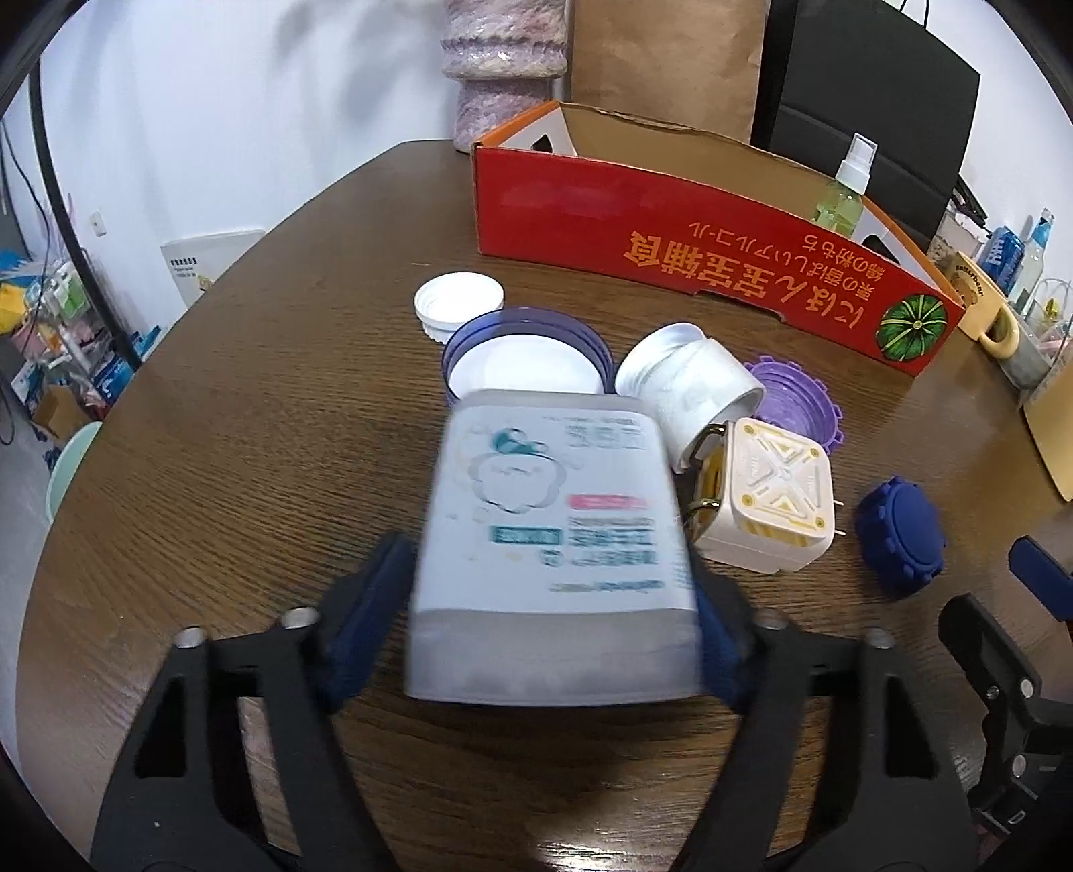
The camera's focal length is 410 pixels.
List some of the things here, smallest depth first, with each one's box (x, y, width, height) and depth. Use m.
- purple plastic lid: [745, 356, 99, 99], 0.154 m
- red cardboard box: [473, 101, 491, 274], 0.177 m
- white bottle cap: [414, 272, 90, 72], 0.178 m
- blue rimmed round lid: [441, 307, 173, 97], 0.181 m
- purple plastic lid: [441, 307, 173, 98], 0.181 m

